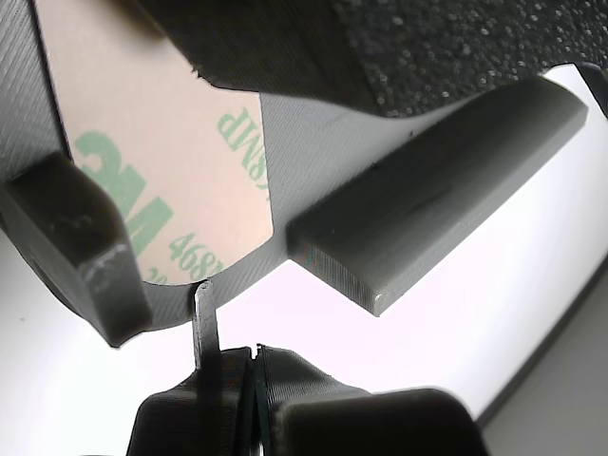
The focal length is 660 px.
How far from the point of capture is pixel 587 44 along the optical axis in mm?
60

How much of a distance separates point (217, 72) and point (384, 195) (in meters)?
0.062

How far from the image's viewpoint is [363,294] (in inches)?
4.36

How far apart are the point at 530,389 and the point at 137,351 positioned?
22.93 inches

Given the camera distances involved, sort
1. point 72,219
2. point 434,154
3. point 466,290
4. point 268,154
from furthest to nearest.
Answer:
point 466,290 → point 434,154 → point 268,154 → point 72,219

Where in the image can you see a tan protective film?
[162, 181]

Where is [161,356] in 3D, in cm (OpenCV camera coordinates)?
(-4.7, 3.5, 19.5)

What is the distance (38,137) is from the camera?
7.0cm

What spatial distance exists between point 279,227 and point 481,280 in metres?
0.286

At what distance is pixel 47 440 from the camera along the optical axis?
172mm

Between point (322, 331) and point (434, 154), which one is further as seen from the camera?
point (322, 331)

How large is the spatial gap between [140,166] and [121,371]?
116 mm

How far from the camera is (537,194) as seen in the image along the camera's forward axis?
389mm

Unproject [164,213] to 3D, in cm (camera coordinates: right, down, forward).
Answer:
(-2.1, -0.4, 9.2)

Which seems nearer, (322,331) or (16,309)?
(16,309)

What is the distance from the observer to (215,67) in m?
0.066

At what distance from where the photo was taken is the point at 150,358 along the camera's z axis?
0.191 meters

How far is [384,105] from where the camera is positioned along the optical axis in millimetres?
63
